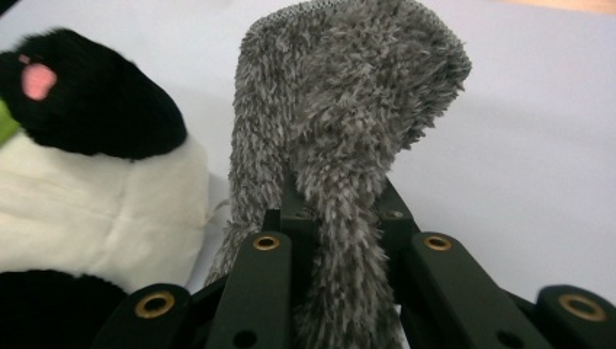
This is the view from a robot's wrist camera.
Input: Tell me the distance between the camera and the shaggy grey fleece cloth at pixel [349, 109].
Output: 90 millimeters.
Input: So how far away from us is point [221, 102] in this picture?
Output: 272 millimeters or so.
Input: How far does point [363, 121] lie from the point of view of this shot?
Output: Close to 89 millimeters.
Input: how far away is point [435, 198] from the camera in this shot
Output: Approximately 199 millimeters.
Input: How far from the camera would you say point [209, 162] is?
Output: 247 millimeters.
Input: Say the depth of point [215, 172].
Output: 241 millimeters from the camera.
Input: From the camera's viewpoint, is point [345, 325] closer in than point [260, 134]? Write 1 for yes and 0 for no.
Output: 1
